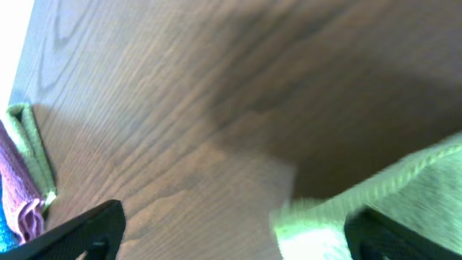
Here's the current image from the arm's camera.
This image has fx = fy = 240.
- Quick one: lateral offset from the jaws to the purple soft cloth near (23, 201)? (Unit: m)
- Maybe 0.251 m left.
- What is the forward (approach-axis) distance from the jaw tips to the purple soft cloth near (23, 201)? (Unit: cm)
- Estimated 14.1 cm.
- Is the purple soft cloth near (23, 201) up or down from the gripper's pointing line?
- It's down.
